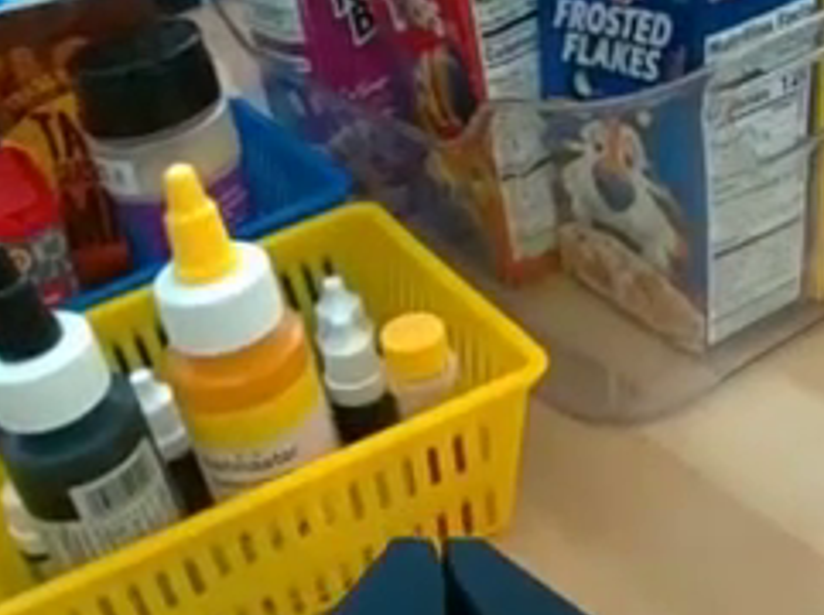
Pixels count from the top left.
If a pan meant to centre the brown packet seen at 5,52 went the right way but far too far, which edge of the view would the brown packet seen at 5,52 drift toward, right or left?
right

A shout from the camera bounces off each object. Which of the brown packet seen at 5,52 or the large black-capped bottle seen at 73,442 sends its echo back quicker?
the large black-capped bottle

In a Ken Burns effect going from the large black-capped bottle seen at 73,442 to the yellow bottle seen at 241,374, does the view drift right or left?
right

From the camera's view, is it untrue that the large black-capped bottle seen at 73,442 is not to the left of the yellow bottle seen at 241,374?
yes

